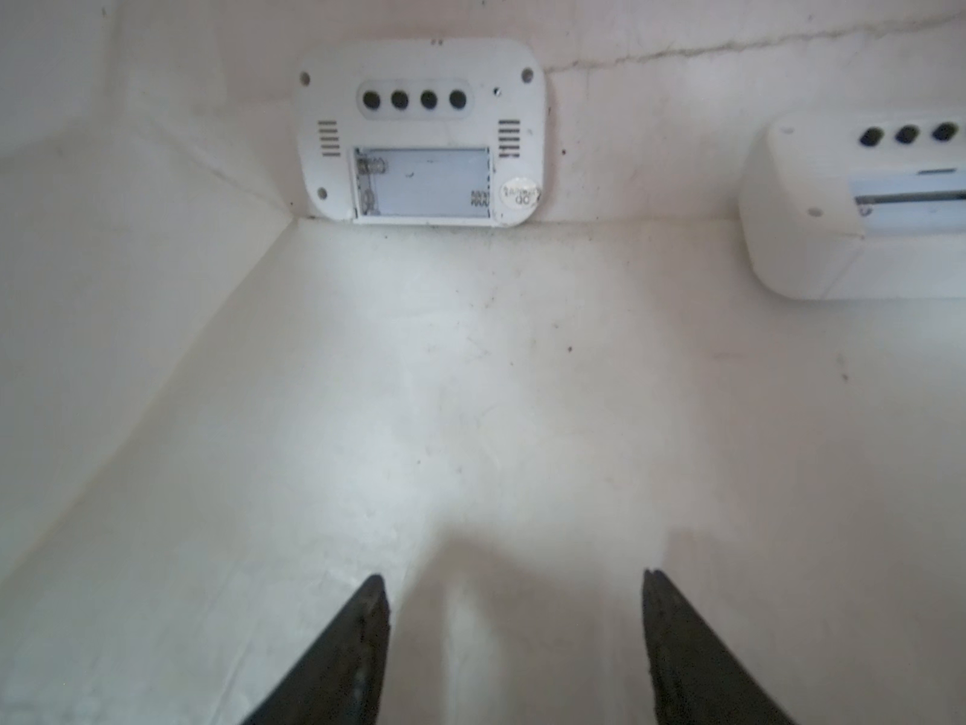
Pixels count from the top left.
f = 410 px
Estimate the true distance between the canvas bag seen at (502, 408) and the alarm clock seen at (424, 132). Use a full sentence.
=> The vector from the canvas bag to the alarm clock has a length of 10.6 centimetres.
Actual length of the alarm clock, please. Use a full sentence.
=> The actual length of the alarm clock is close to 10.1 centimetres.
which one is more distant the alarm clock or the canvas bag
Use a full sentence.
=> Between the alarm clock and the canvas bag, the more distant from the lens is the alarm clock.
